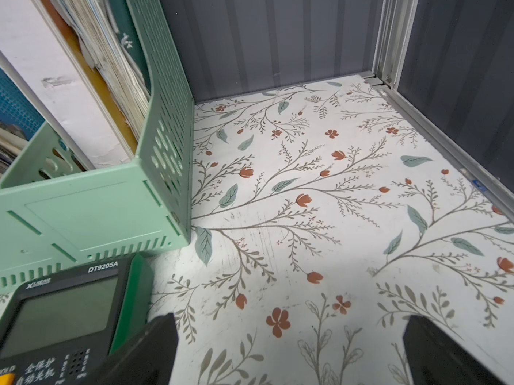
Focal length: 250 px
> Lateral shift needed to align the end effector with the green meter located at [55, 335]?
left by 15.5 cm
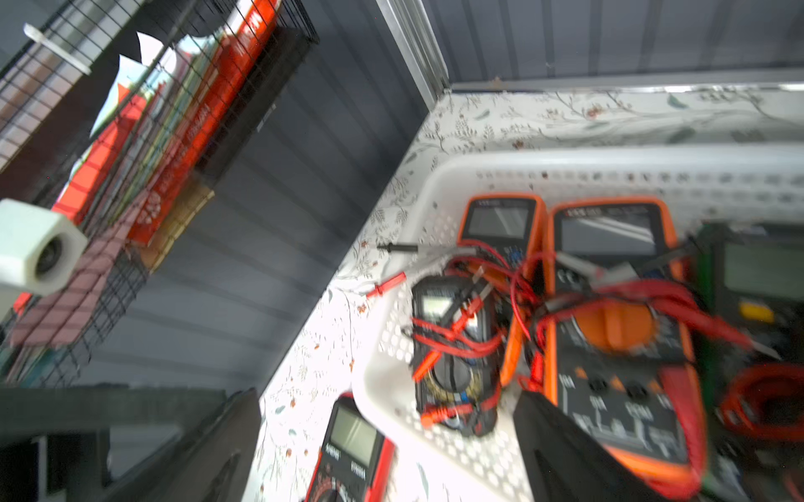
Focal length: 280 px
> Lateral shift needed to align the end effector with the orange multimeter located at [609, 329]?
right by 15.3 cm
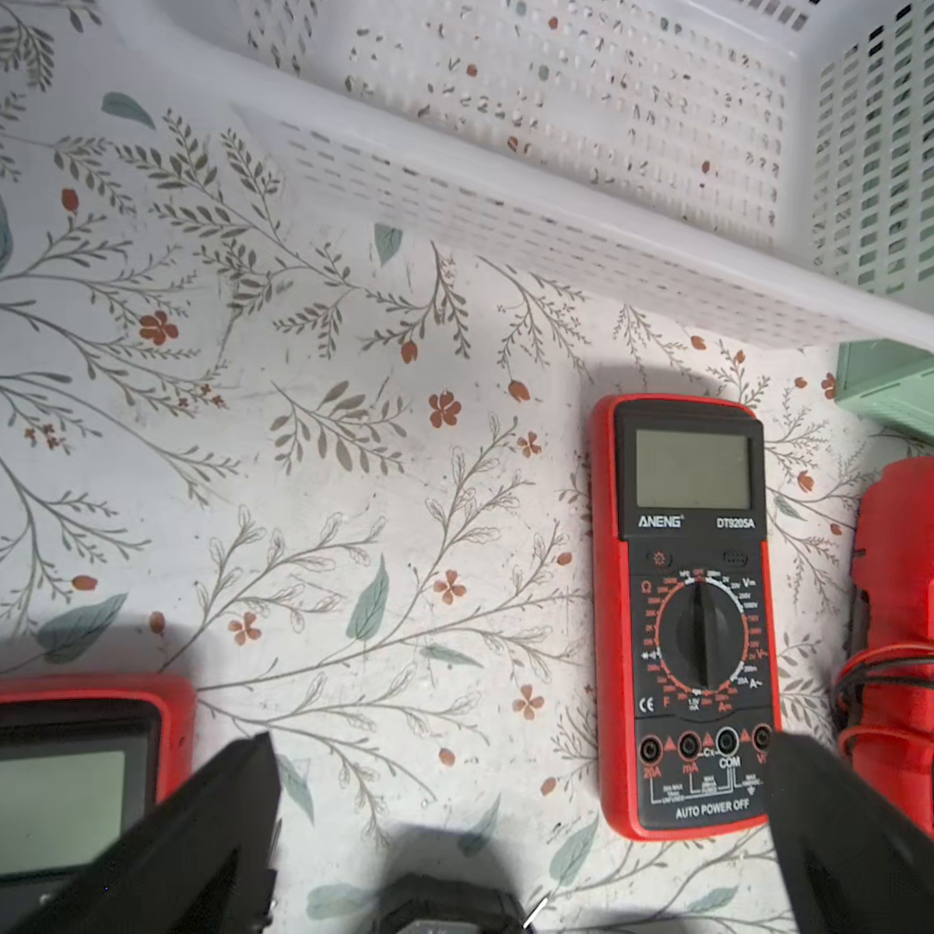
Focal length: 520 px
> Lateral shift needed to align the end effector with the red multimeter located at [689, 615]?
right by 8.2 cm
